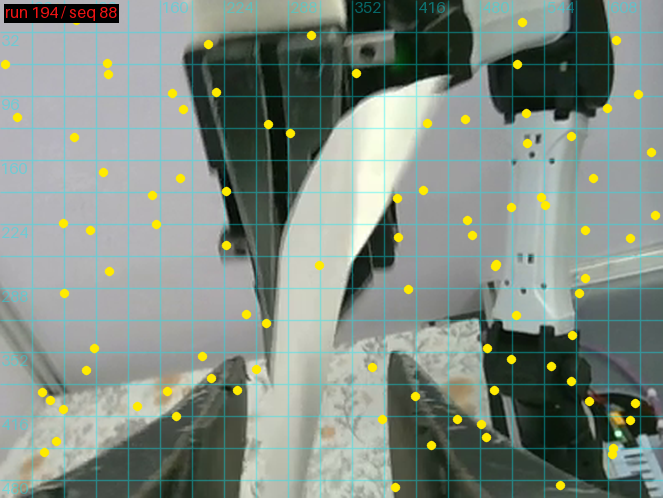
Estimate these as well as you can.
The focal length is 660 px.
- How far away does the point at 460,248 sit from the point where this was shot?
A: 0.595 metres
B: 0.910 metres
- B
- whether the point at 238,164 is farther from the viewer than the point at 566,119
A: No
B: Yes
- A
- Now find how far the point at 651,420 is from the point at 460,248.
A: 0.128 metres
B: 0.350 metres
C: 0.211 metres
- B
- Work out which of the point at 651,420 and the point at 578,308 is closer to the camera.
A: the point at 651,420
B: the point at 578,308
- A
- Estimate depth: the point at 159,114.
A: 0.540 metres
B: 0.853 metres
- B
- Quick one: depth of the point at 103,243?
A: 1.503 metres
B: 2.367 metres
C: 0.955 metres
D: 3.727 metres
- C
